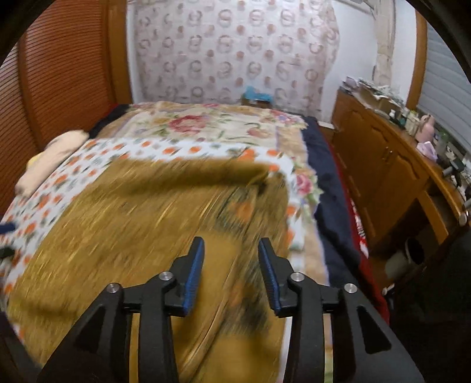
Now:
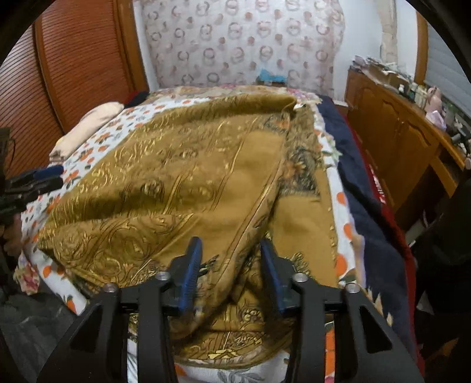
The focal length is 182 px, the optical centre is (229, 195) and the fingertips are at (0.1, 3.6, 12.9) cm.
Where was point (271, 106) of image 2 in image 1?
[235, 177]
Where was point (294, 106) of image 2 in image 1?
[266, 176]
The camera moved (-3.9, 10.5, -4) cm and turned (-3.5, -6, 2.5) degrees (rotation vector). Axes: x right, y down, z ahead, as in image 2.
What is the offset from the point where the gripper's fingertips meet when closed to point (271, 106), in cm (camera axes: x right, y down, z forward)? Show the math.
In image 1: (235, 177)
Lens distortion: too large to triangulate
Depth by eye ≈ 25.4 cm
Right of the camera ≈ 6.5 cm
Down from the camera ≈ -13.9 cm
Offset = (right, down, depth) - fingertips = (6.5, -13.9, 25.4) - (0.1, 3.6, 12.9) = (6.4, -17.5, 12.5) cm
Between the fingers? no
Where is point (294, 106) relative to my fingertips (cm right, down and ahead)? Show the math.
In image 1: (266, 176)
Lens distortion: too large to triangulate
Depth by eye ≈ 25.1 cm
Right of the camera ≈ 10.3 cm
Down from the camera ≈ -14.2 cm
Offset = (right, down, depth) - fingertips = (10.3, -14.2, 25.1) - (0.1, 3.6, 12.9) = (10.2, -17.8, 12.2) cm
Between the fingers? no
